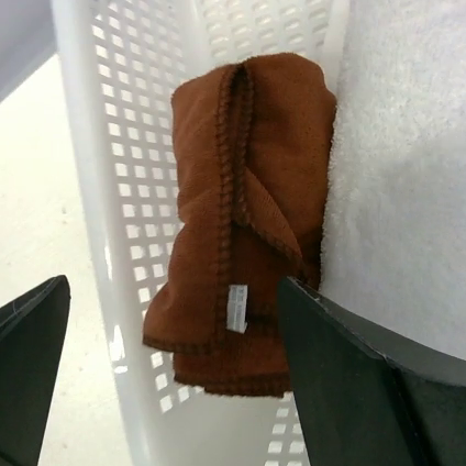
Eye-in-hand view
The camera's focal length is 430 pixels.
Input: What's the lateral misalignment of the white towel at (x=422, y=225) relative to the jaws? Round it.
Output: right 0.09m
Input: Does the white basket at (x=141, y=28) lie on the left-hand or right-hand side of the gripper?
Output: left
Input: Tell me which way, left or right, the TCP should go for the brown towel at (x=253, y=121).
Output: right
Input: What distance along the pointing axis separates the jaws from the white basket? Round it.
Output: 0.16m
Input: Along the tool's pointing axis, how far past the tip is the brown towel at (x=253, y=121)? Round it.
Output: 0.08m
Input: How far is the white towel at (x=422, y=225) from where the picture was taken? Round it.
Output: 0.15m
